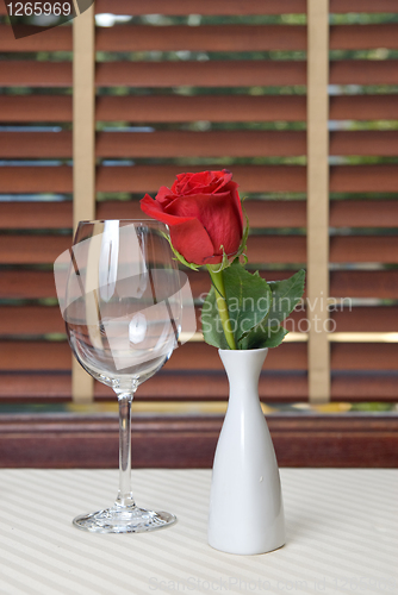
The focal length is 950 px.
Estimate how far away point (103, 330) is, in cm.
65.8
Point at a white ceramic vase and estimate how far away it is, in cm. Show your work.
Location: (244, 468)
Endpoints: (242, 351), (247, 553)
Size in the image = √((247 − 242)² + (553 − 351)²) = 202 px
Real size ≈ 13.7 cm
Depth = focal length × real size / size in the image = 950 × 13.7 / 202 = 64.4 cm
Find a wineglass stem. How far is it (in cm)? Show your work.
Location: (125, 451)
Endpoints: (124, 393), (125, 506)
Size in the image = √((125 − 124)² + (506 − 393)²) = 113 px
Real size ≈ 8.2 cm
Depth = focal length × real size / size in the image = 950 × 8.2 / 113 = 68.9 cm
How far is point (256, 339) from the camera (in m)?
0.665
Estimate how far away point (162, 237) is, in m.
0.682
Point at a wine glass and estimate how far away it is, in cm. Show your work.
Location: (122, 332)
Endpoints: (119, 220), (124, 532)
Size in the image = √((124 − 119)² + (532 − 220)²) = 312 px
Real size ≈ 21.9 cm
Depth = focal length × real size / size in the image = 950 × 21.9 / 312 = 66.7 cm
